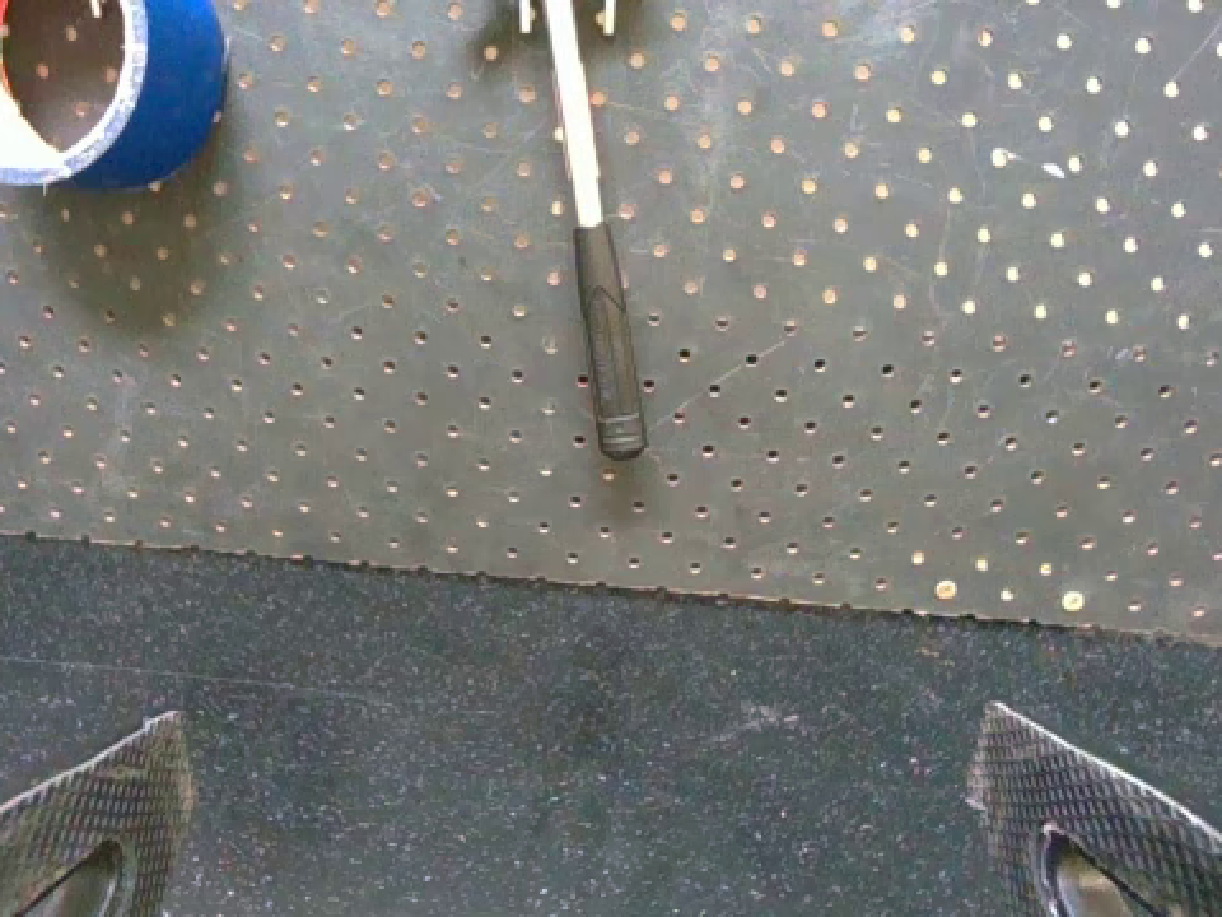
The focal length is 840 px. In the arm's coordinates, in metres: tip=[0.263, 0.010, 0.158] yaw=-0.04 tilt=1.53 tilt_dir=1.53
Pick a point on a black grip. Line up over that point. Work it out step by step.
Black grip: at (594, 240)
Going straight down, the gripper lands: below the image
Gap right in the image ~ -0.002 m
Gap up in the image ~ 0.233 m
Image right, in the arm's axes = (cos(yaw), sin(yaw)) = (cos(-0.04), sin(-0.04)) = (0.999, -0.040)
Image up, in the arm's axes = (-sin(yaw), cos(yaw)) = (0.040, 0.999)
Move = gap right * image right + gap up * image up = -0.002 * (0.999, -0.040) + 0.233 * (0.040, 0.999) = (0.007, 0.233) m
New position = tip + move = (0.263, 0.010) + (0.007, 0.233) = (0.270, 0.243) m
Length of the move = sqrt(0.007**2 + 0.233**2) = 0.233 m
Lined up already (within 0.02 m)? 0.233 >= 0.02, so no
